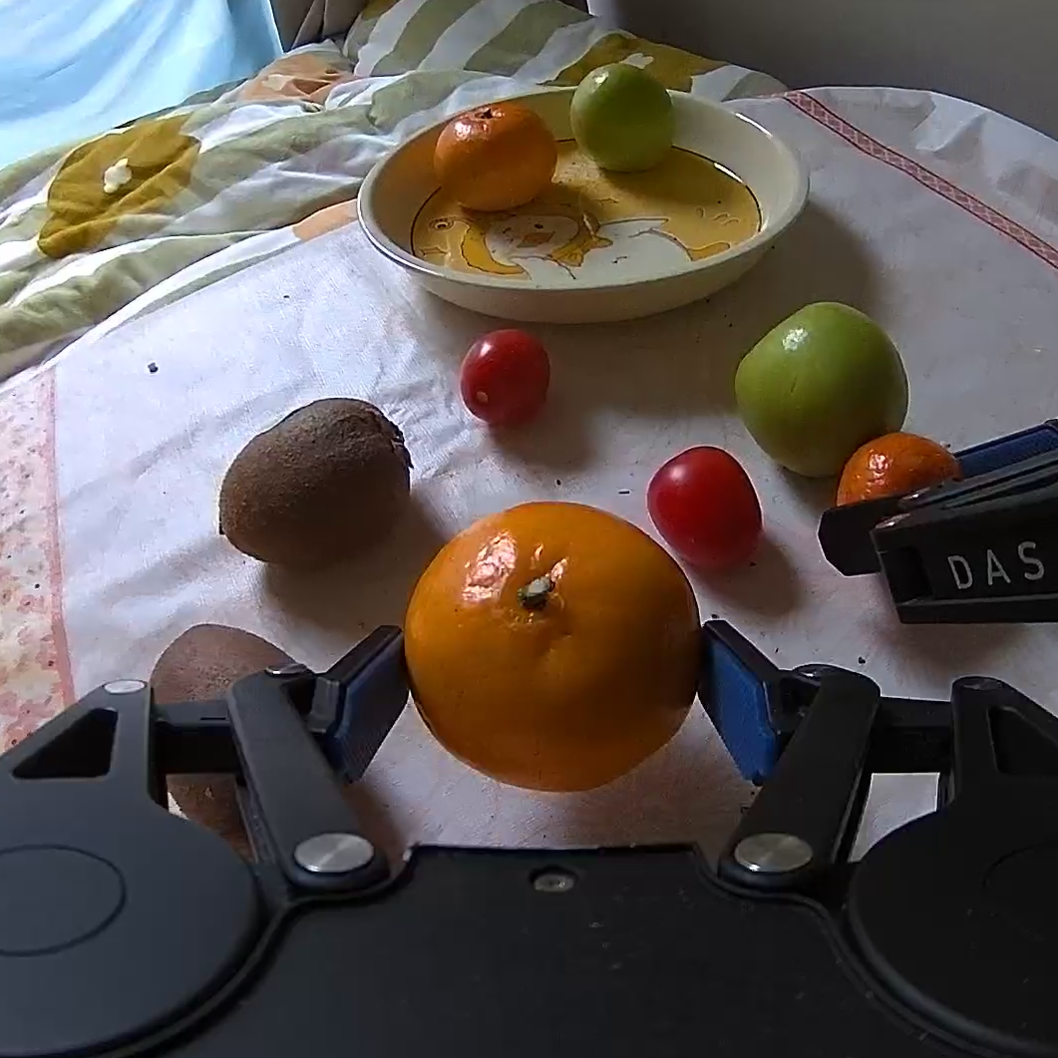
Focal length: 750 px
Query: If you edit the photo so the brown fuzzy kiwi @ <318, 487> and the large round orange @ <551, 626> trade places, would the brown fuzzy kiwi then be on the right or left of the large round orange @ <551, 626>?
Result: Right.
Query: If a box is put right beside the large round orange @ <551, 626> on its left-hand side in the picture, is it horizontally closer to the brown fuzzy kiwi than the large round orange @ <551, 626> is?
Result: Yes.
